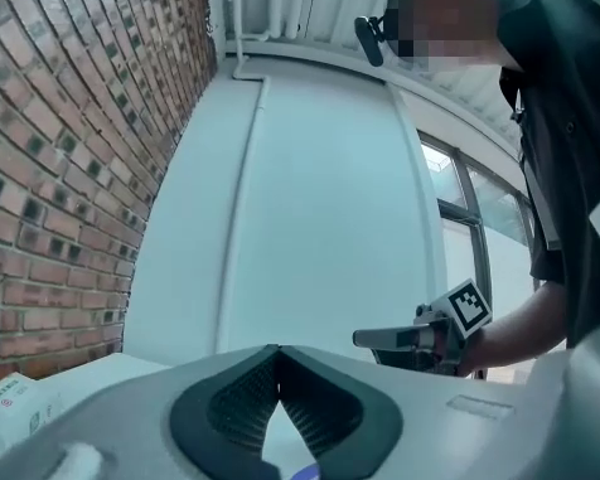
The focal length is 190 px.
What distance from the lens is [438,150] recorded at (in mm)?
1705

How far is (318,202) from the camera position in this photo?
2.721 ft

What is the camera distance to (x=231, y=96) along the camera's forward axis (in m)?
0.952

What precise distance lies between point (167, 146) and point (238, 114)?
1.426 feet

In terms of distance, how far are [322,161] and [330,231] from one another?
0.361 metres

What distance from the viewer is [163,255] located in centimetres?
62.2

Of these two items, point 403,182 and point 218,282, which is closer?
point 218,282

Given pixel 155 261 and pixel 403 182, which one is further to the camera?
pixel 403 182

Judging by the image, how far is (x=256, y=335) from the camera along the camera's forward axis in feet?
2.030

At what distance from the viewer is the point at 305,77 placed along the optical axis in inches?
45.09

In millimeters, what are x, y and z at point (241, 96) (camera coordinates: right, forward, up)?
(-327, 963, 873)

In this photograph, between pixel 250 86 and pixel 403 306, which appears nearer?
pixel 403 306

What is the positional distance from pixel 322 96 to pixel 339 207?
828 mm

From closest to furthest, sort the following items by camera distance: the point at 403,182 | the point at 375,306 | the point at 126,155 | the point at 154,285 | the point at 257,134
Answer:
the point at 126,155 → the point at 154,285 → the point at 375,306 → the point at 257,134 → the point at 403,182

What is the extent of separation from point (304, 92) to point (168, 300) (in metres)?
1.386

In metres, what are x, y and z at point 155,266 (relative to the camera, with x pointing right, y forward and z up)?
(-0.553, 0.603, -0.097)

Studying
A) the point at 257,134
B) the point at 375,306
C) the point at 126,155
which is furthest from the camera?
the point at 257,134

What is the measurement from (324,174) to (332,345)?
2.443 ft

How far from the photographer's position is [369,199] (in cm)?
89.1

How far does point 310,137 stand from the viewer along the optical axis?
94.3 cm

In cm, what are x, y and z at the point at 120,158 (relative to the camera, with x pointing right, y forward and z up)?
(-56.7, 43.1, 28.0)

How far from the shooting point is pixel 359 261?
78.4cm

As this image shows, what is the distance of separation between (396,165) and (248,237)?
0.902 meters
